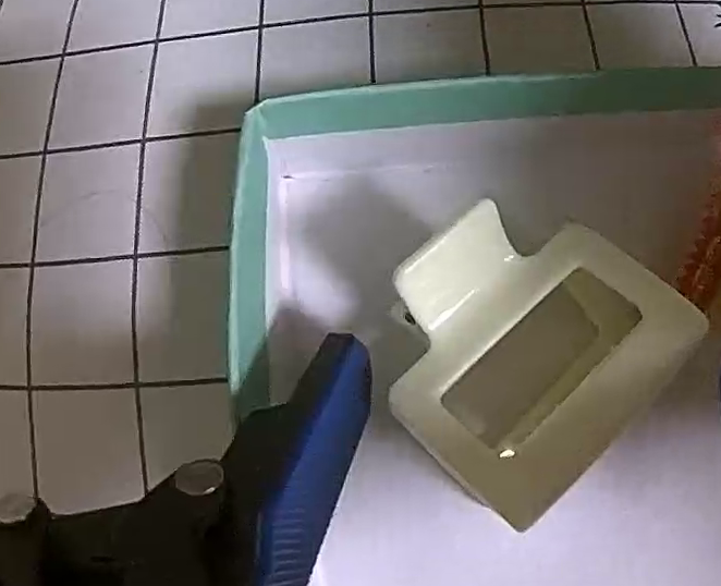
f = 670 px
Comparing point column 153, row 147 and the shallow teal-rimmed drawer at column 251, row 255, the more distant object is point column 153, row 147.
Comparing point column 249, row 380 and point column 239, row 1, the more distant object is point column 239, row 1.
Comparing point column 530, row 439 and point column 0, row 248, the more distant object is point column 0, row 248.
